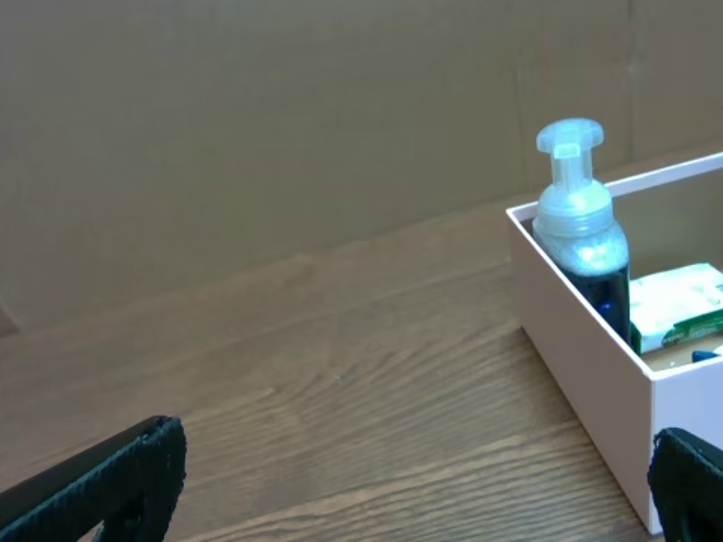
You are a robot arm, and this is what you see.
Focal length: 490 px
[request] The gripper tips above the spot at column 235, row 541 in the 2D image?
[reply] yes
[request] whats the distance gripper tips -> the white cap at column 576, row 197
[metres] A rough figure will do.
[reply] 0.22
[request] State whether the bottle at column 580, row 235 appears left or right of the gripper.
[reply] right
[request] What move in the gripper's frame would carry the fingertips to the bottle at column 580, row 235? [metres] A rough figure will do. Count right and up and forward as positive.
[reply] 0.09, -0.03, 0.19
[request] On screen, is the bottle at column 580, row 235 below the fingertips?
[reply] no
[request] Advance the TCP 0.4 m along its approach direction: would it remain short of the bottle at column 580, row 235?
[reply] no
